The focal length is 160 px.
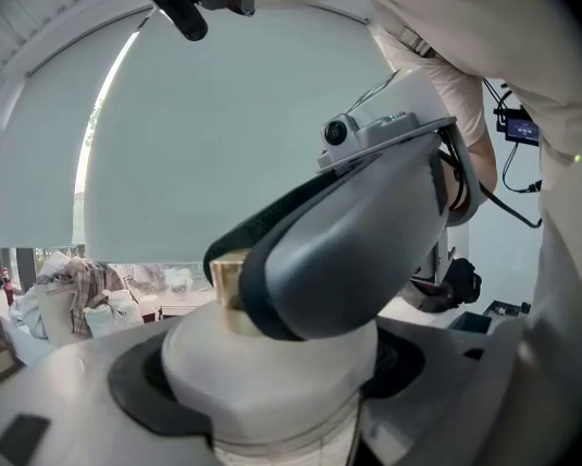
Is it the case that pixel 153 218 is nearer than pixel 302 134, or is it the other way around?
pixel 153 218

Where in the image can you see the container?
[247, 377]

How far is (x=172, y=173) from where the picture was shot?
474mm

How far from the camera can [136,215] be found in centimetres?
43.7

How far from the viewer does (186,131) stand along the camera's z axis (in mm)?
482

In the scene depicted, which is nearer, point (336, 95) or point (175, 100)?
point (175, 100)

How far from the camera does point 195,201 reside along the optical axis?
0.499 metres

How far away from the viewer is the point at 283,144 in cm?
58.3

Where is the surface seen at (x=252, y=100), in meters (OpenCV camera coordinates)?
(-0.143, -0.542, 0.552)

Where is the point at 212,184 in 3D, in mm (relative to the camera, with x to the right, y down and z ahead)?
(-268, -169, 515)

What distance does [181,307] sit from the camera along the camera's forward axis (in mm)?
596

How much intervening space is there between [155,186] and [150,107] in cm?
36.7

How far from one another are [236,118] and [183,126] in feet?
0.683

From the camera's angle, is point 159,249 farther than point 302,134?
No

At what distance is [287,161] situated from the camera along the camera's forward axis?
58.9cm

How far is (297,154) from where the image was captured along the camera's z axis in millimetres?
599

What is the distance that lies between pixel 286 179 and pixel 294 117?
28.0 cm

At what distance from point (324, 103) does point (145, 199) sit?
84.5 centimetres
